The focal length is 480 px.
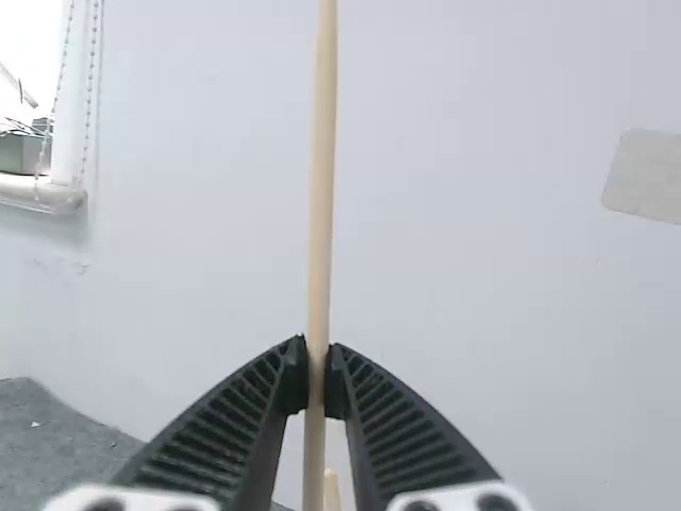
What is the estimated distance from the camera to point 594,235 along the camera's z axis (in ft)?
1.124

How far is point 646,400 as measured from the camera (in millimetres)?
341

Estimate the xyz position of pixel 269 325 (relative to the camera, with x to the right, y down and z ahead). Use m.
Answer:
(-0.064, 0.072, 0.465)

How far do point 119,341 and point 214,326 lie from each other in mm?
146

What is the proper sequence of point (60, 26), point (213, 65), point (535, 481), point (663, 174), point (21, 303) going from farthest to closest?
1. point (21, 303)
2. point (60, 26)
3. point (213, 65)
4. point (535, 481)
5. point (663, 174)

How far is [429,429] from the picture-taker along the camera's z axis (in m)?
0.091

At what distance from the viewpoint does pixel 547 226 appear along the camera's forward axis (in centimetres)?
35.3

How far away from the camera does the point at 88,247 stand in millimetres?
562

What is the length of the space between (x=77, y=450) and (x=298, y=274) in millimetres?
336

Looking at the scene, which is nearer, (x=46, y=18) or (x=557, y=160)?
(x=557, y=160)

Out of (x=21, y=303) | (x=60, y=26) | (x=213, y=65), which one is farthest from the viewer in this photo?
(x=21, y=303)

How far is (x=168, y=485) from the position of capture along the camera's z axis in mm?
78

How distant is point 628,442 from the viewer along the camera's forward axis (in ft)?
1.140

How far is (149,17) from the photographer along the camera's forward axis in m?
0.472

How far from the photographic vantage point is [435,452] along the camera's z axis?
85 mm

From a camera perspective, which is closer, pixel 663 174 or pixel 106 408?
pixel 663 174

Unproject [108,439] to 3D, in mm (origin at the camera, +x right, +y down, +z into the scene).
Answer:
(-263, 218, 561)

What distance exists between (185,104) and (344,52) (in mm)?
173

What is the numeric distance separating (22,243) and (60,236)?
0.072 metres

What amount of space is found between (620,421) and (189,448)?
1.184 feet

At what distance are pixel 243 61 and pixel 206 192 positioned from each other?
12.8 cm

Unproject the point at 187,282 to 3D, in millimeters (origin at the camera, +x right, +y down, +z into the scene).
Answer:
(-155, 33, 506)

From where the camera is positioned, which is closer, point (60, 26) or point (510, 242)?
point (510, 242)
